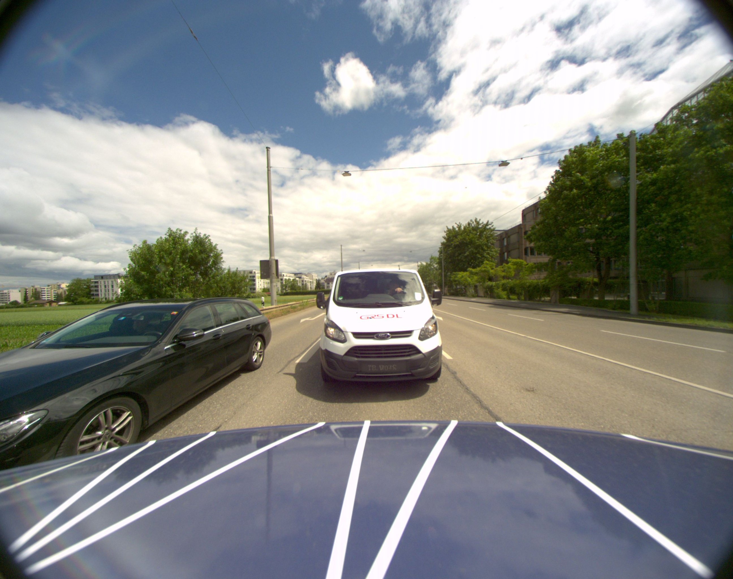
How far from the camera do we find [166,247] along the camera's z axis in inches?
298

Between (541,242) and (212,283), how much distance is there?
74.9 ft

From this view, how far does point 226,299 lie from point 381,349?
33.0 feet

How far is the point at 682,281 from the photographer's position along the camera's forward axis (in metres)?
22.1

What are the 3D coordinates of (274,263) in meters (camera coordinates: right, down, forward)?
(-5.95, -1.85, 16.42)

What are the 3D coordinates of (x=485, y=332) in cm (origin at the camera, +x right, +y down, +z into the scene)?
(428, 148, 939)

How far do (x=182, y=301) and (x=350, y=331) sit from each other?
724 cm

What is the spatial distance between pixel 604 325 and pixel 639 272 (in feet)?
27.1

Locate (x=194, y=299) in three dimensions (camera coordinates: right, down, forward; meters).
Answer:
(-6.05, 0.26, 8.99)

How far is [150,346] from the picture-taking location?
3929 mm

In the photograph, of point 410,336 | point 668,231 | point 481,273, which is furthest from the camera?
point 481,273

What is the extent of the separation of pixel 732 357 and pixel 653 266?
1261cm

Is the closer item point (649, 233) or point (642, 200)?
point (649, 233)

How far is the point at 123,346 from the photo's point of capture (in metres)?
3.78

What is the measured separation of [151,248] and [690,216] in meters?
21.5

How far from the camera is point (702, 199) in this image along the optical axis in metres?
11.4

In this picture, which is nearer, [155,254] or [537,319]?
[155,254]

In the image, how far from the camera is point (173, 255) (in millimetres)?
7525

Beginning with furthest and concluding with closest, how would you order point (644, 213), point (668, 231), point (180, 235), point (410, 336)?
1. point (644, 213)
2. point (668, 231)
3. point (180, 235)
4. point (410, 336)

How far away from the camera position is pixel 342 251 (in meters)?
50.4

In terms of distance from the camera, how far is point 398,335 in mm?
3522

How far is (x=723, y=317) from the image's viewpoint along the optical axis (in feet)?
42.0
